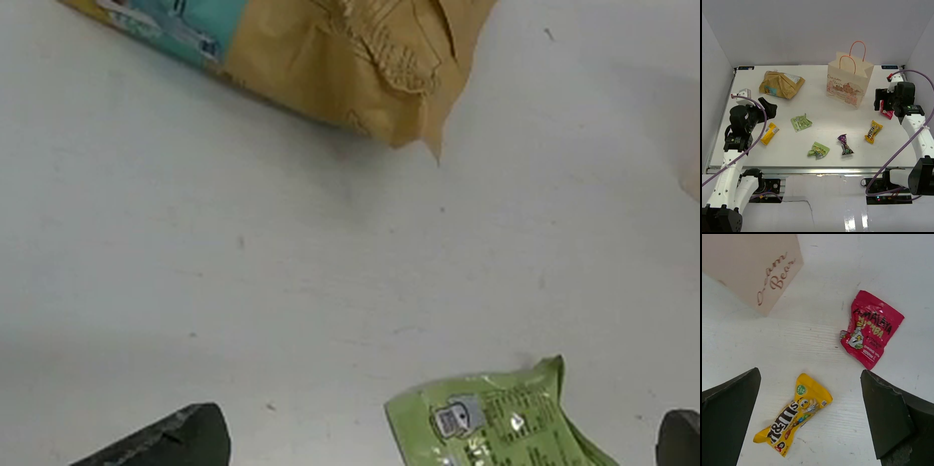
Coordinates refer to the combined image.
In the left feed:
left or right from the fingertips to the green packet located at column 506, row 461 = right
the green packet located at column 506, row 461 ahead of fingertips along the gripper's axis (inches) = 4.7
